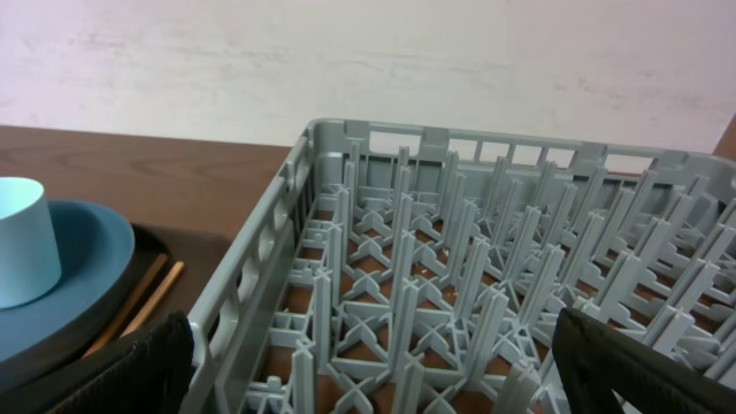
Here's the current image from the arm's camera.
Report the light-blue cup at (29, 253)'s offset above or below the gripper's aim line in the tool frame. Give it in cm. down: 7.6 cm
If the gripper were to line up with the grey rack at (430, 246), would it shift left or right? right
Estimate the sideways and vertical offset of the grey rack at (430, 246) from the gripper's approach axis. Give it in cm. right: 6.4 cm, then down: 12.2 cm
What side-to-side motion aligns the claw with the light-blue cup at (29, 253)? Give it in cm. left: 25.1 cm
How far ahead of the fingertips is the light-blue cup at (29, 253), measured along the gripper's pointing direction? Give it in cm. 16.2 cm
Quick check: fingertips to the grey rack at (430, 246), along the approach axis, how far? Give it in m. 0.252 m
